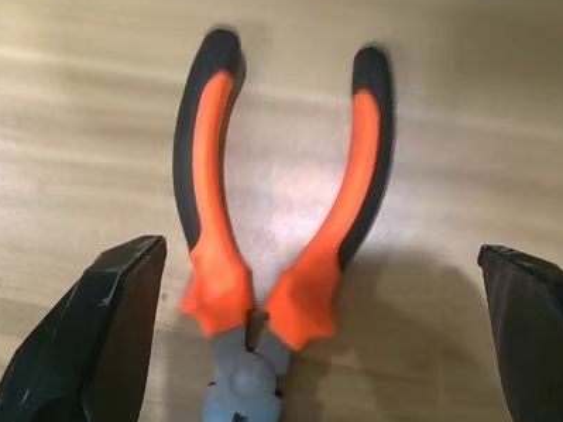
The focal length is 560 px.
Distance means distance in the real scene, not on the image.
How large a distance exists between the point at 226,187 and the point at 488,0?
0.345 ft

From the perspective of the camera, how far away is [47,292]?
0.181 meters

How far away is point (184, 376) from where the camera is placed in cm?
17.2

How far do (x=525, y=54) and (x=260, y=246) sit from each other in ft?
0.343

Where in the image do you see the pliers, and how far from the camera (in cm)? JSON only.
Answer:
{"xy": [302, 291], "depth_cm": 16.1}

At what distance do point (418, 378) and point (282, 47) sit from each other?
0.115m

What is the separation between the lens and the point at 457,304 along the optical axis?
0.168m

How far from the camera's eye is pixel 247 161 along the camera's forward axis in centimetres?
18.2

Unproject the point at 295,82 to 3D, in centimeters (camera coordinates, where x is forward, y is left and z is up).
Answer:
(18.5, -0.5, 4.2)

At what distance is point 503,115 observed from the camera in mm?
177

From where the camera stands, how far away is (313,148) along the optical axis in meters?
0.181

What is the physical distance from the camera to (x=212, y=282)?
16.5cm

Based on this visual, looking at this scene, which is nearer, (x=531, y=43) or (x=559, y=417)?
(x=559, y=417)

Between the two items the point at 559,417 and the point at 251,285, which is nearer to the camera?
the point at 559,417

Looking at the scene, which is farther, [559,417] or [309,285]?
[309,285]

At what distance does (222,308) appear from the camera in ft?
0.540

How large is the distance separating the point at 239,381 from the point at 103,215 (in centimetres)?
7.1

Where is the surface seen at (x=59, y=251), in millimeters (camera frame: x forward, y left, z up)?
(183, 73, -13)
